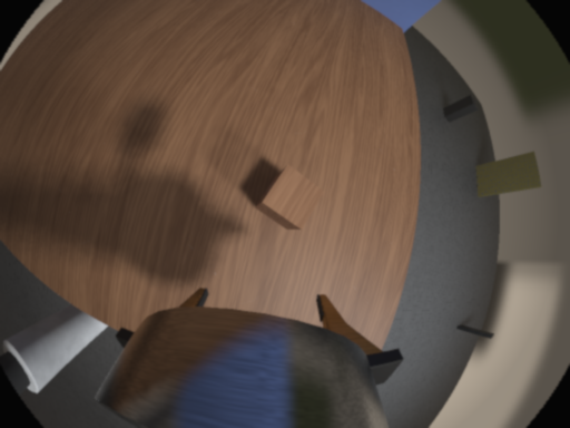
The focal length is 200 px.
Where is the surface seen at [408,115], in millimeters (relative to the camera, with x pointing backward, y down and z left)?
(-239, -150, -187)

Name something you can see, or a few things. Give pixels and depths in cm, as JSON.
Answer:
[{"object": "block", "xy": [290, 198], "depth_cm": 13.7}]

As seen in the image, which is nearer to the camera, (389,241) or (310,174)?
(310,174)

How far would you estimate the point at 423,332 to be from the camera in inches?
52.22

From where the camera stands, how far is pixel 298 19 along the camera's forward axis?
19.9 centimetres

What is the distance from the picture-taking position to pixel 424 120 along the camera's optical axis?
5.003 ft

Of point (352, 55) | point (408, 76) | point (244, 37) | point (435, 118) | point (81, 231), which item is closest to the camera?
point (81, 231)

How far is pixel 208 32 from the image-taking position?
15.9 cm

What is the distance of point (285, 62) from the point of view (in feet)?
0.602

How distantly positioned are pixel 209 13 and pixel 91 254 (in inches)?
12.52

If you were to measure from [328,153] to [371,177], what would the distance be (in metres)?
0.056

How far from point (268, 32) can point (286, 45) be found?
0.105 ft

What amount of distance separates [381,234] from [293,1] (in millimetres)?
395

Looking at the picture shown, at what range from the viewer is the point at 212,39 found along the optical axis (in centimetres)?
16.0

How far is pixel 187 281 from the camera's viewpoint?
14.1 centimetres

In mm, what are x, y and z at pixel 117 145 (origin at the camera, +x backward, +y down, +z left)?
(-128, -62, 151)

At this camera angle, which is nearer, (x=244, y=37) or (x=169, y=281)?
(x=169, y=281)

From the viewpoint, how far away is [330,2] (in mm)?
230
